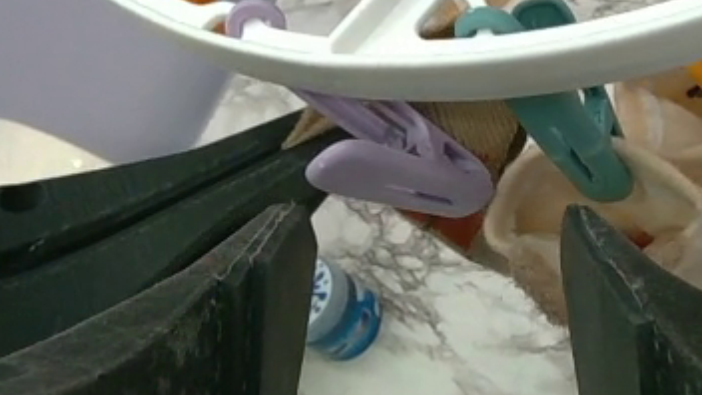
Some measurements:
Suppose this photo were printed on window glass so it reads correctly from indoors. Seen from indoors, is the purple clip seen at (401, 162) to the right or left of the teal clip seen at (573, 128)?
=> left
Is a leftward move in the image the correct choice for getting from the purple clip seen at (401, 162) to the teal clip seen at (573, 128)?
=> no
